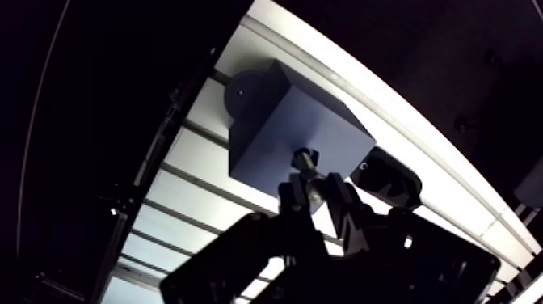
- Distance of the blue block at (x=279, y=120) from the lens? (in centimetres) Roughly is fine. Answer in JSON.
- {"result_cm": 19}
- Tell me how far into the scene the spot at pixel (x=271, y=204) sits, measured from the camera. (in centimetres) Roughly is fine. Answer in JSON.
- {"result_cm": 32}
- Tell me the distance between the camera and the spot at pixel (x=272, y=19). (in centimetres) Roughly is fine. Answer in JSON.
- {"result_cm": 22}
